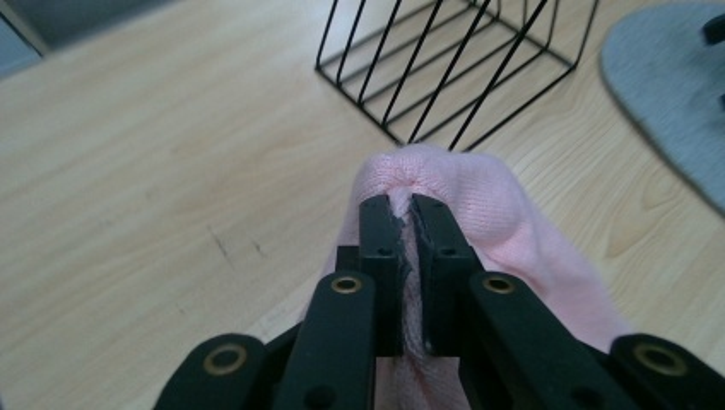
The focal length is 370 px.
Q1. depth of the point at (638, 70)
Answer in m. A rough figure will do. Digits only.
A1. 0.34

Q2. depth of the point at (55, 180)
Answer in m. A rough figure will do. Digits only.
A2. 0.29

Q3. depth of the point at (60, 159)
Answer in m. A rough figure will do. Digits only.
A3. 0.30

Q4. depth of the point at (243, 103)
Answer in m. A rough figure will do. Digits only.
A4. 0.33

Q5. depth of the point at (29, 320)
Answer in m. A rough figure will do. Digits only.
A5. 0.24

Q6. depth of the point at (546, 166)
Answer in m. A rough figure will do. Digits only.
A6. 0.30

